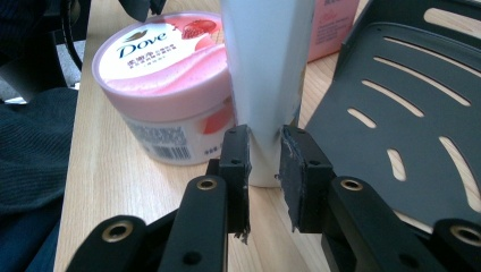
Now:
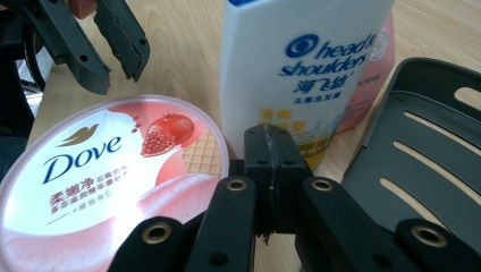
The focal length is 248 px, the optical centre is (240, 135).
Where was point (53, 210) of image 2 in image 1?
[131, 67]
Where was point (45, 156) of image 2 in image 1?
[116, 47]
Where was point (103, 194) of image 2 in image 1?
[161, 57]
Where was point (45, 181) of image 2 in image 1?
[121, 57]
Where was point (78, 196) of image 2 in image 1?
[145, 60]
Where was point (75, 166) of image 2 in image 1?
[138, 48]
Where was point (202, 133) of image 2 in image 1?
[222, 26]
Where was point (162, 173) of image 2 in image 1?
[198, 45]
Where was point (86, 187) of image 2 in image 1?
[149, 56]
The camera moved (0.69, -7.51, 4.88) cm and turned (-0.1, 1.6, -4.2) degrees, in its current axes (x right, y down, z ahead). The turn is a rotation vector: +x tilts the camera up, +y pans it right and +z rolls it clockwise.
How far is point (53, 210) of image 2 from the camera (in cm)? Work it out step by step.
Same point in image 1: (131, 67)
Lens distortion: small
Without the rotation = (131, 67) rotated by (0.1, -1.6, 4.2) degrees = (128, 58)
Disparity in y = 58 - 210 = -152 px
Pixels from centre = 58 - 135 = -77 px
Depth = (focal length * move down - pixels from centre * move ahead) / disparity = (248 * (-7.51) - (-77) * 4.88) / (-152) = (-1862.48 - (-375.76)) / (-152) = -1486.72 / (-152) = 9.8 cm
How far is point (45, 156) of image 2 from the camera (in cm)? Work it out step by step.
Same point in image 1: (116, 47)
Lens distortion: small
Without the rotation = (116, 47) rotated by (0.1, -1.6, 4.2) degrees = (114, 36)
Disparity in y = 36 - 156 = -120 px
Pixels from centre = 36 - 135 = -99 px
Depth = (focal length * move down - pixels from centre * move ahead) / disparity = (248 * (-7.51) - (-99) * 4.88) / (-120) = (-1862.48 - (-483.12)) / (-120) = -1379.36 / (-120) = 11.5 cm
